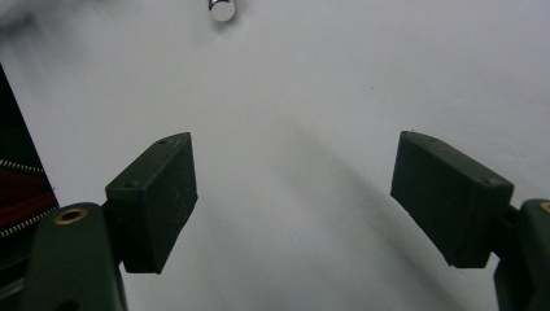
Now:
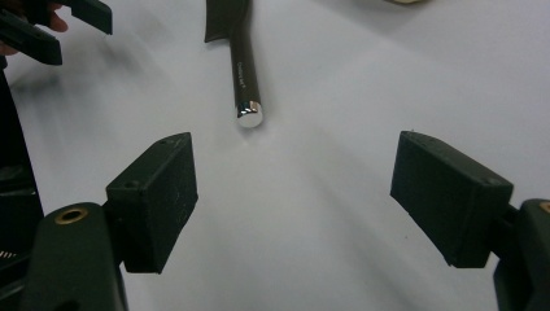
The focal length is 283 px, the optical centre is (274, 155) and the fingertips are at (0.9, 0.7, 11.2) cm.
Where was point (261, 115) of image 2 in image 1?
[233, 6]
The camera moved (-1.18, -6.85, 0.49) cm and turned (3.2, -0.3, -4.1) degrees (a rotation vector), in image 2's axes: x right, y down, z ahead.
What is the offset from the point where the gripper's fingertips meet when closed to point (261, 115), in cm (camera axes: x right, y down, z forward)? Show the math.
In image 1: (233, 6)
Lens distortion: small
Corrected for the turn = (233, 6) rotated by (-3.2, 0.3, 4.1) degrees = (246, 23)
Disparity in y = 23 - 115 = -92 px
Pixels from centre = 23 - 155 = -132 px
Depth = (focal length * move down - pixels from centre * move ahead) / disparity = (283 * (-6.85) - (-132) * 0.49) / (-92) = (-1938.55 - (-64.68)) / (-92) = -1873.87 / (-92) = 20.4 cm
Right of the camera = (x - centre x) * depth / focal length = (261 - 274) * 20.4 / 283 = -0.9 cm
Down from the camera = (y - centre y) * depth / focal length = (115 - 155) * 20.4 / 283 = -2.9 cm
From the fingertips = (right, down, depth) - fingertips = (-0.9, -2.9, 20.4) - (0.9, 0.7, 11.2) = (-1.8, -3.6, 9.2) cm
Is that point where the fingertips would close? no
